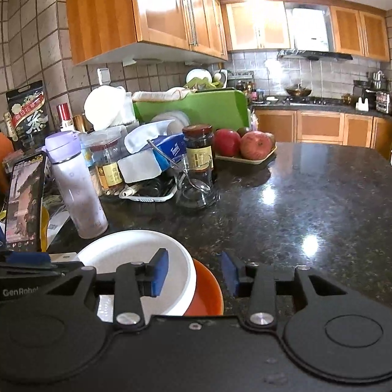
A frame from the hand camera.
### what is distance of the green board near (209,108) to the camera
Report lengths in centimeters.
71.4 centimeters

### Quick one: depth of the point at (220,64)? Report lengths in centimeters.
261.2 centimeters

### Say the depth of the point at (176,167). Report lengths in centimeters.
42.9 centimeters

### Which is closer to where the photo was taken from, the point at (142,176) or the point at (187,44)?
the point at (142,176)

### Say whether the point at (345,52) is located less than 120 centimeters from the camera that shot this.
no

### Please report the distance between the lens and the point at (233,268). Report lengths in centimeters.
9.7 centimeters

### In this image, is the point at (216,253) over 20 centimeters away from the camera?
yes

